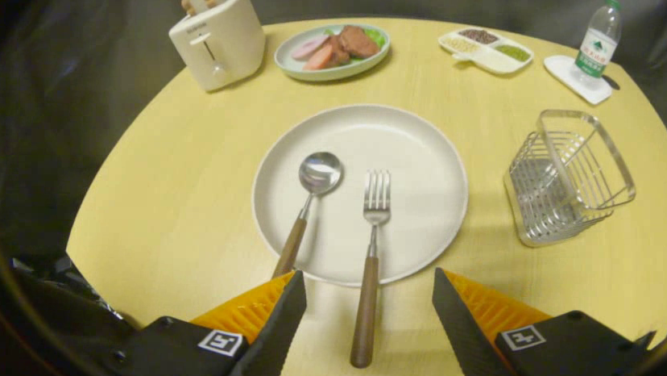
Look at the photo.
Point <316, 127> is 2.0 cm above the table.
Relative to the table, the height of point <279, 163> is 1.5 cm.
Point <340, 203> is 0.0 cm above the table.
